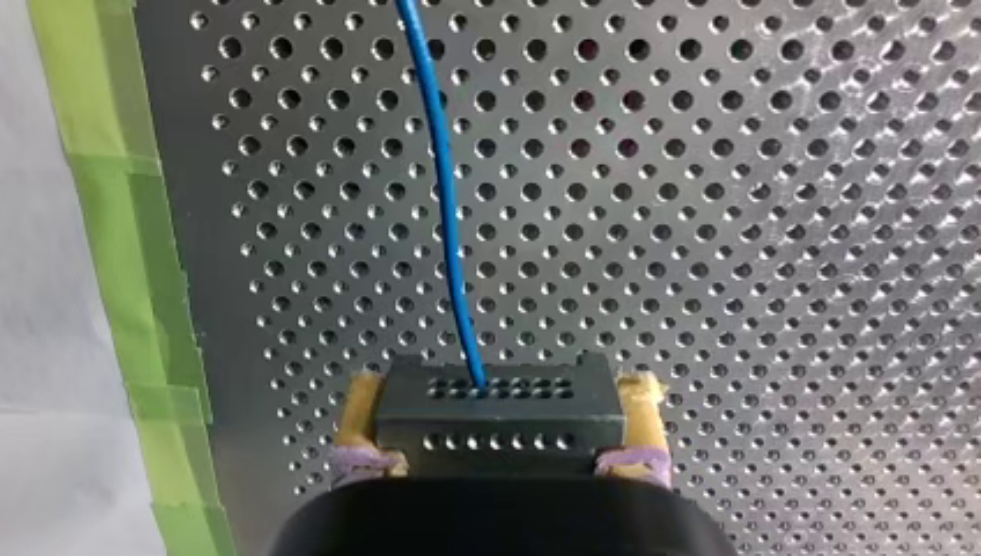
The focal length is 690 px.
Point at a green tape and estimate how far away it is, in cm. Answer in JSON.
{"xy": [84, 28], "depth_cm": 27.8}
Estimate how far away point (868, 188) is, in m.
0.318
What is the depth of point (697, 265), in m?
0.344
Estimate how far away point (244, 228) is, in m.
0.326
